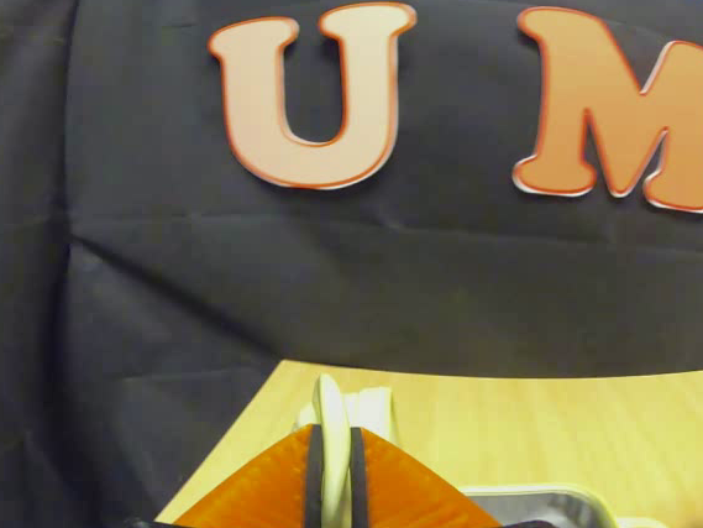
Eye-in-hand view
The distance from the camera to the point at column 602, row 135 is 46.9 cm.
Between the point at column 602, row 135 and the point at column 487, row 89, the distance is 19.0 cm.
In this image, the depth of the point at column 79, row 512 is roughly 55.1 cm.
